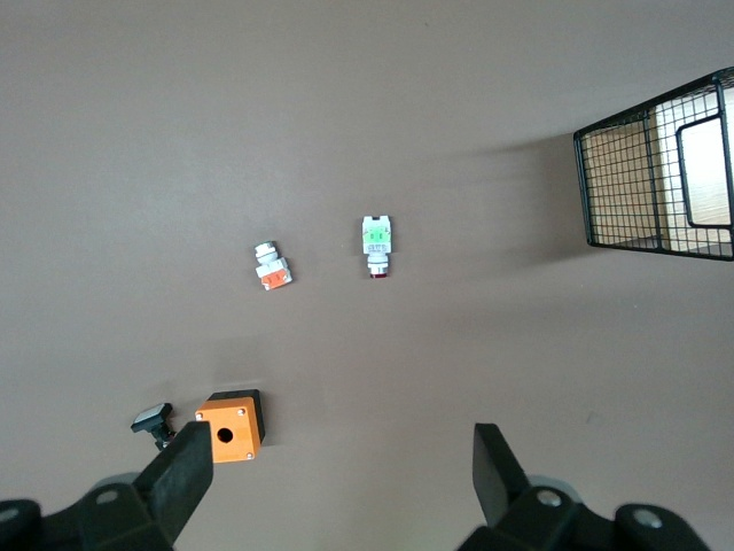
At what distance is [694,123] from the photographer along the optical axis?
39.2 cm

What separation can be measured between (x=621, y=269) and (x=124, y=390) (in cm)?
74.6

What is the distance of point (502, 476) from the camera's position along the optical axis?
118 millimetres

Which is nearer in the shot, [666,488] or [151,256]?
[151,256]

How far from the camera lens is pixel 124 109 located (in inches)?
23.77

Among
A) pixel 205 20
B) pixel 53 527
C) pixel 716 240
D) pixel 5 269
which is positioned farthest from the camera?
pixel 5 269

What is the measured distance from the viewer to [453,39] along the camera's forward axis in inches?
23.21

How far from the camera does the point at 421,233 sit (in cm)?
62.5

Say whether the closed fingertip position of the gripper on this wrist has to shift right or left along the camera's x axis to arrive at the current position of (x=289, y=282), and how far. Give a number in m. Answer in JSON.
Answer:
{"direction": "left", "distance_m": 0.105}

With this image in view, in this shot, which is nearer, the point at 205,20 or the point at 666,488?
the point at 205,20

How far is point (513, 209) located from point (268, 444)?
497mm

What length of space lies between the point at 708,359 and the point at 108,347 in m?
0.881

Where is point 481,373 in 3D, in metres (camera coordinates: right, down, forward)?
(0.162, 0.136, 0.651)

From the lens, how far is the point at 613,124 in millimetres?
532

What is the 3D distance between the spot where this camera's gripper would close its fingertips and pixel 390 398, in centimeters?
50.7

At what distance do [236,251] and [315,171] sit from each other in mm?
159

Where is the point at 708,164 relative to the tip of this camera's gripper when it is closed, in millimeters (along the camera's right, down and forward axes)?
(314, -166, 232)

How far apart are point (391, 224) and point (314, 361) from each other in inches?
8.92

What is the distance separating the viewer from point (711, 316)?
2.089 feet

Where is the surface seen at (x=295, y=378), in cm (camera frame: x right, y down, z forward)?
(-11.1, 14.4, 65.4)

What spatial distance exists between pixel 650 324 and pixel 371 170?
0.460m

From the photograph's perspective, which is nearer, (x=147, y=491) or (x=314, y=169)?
(x=147, y=491)

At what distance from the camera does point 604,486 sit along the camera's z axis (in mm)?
674

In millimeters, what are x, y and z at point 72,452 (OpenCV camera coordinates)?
(-454, 263, 671)

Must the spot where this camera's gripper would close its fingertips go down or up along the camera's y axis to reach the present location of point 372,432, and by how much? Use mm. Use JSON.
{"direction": "down", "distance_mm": 164}

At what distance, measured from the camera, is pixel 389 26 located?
58.8 centimetres

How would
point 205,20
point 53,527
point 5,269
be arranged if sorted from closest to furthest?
point 53,527, point 205,20, point 5,269
